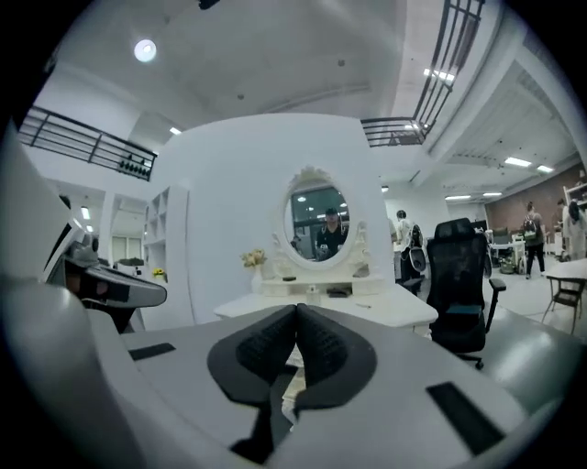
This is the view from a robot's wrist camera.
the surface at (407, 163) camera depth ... 220.3 centimeters.
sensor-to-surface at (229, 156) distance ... 132.1 centimeters.
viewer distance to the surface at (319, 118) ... 107.1 centimeters.
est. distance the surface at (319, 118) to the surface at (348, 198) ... 87.1 centimeters.
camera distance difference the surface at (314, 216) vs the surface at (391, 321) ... 64.4 centimeters.
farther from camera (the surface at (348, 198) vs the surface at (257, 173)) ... The surface at (257, 173).
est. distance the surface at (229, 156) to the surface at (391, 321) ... 182.2 centimeters.
